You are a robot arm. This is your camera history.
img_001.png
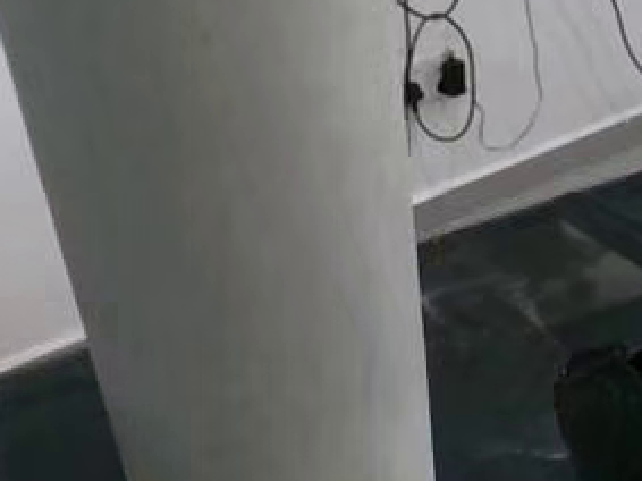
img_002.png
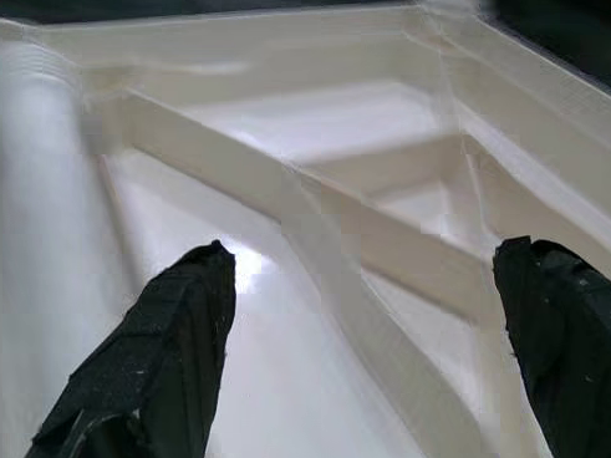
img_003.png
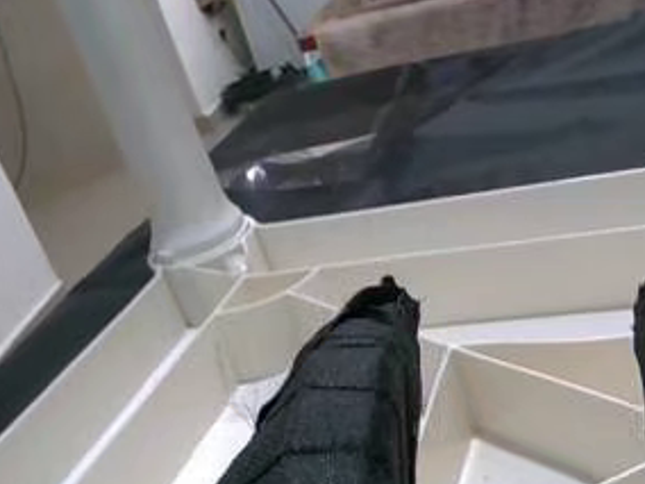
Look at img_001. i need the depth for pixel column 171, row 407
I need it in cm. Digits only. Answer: 8.8
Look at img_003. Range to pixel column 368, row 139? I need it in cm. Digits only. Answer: 66.9
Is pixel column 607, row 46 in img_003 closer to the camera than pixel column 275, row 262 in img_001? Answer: no
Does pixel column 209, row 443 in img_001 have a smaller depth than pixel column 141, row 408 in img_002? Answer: no
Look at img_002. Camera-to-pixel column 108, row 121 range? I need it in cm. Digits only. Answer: 23.3
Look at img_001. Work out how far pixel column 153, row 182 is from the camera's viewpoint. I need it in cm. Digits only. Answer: 7.6
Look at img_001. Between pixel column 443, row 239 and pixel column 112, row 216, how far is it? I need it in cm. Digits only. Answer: 34.2
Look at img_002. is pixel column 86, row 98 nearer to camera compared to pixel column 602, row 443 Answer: no
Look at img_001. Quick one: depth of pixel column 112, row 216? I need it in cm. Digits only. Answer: 8.1
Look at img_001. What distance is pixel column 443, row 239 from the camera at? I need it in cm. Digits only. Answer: 41.6
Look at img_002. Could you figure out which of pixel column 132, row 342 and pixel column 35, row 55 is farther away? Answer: pixel column 35, row 55
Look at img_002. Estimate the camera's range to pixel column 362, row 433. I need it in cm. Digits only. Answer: 15.2
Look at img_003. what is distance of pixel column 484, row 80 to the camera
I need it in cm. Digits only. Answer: 72.7
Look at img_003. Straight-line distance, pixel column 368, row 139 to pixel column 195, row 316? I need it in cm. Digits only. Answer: 25.3
